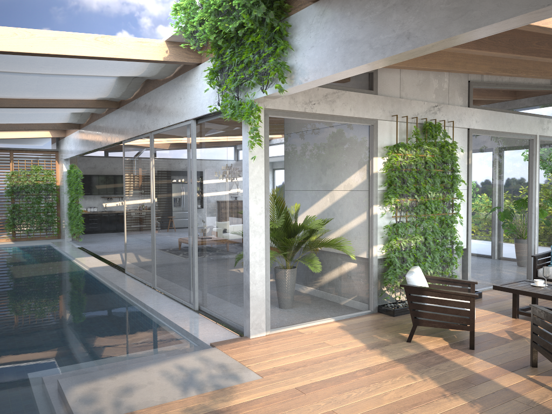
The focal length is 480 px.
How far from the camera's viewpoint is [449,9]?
3.12m

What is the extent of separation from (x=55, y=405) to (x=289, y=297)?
2784 millimetres

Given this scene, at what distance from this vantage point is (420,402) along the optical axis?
151 inches

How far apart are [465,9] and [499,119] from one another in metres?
5.57

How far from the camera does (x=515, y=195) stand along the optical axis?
8.39 meters

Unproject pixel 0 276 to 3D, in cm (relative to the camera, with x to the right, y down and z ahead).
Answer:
(-574, 145, 995)

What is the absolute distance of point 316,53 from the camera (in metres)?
4.32

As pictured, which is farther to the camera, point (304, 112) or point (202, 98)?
point (202, 98)

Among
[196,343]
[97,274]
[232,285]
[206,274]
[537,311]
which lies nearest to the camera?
[537,311]

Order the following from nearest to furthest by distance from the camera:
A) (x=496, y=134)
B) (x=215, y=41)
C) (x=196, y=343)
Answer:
(x=215, y=41)
(x=196, y=343)
(x=496, y=134)

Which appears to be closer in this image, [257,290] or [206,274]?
[257,290]

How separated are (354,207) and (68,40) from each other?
4.05 metres

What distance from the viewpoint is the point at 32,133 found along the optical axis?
1506 centimetres

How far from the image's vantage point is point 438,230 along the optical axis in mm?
7012

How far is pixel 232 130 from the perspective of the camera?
5932mm

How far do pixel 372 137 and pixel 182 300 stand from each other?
12.1ft

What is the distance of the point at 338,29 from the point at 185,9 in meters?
2.13

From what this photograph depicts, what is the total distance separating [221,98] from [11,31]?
241 centimetres

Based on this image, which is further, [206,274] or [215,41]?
[206,274]

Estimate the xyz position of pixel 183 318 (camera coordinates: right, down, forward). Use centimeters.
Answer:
(-125, 151, 646)

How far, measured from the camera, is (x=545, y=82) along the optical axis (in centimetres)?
879

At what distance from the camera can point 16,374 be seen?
471 centimetres

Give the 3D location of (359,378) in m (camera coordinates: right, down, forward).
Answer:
(0.75, 1.56, 4.33)
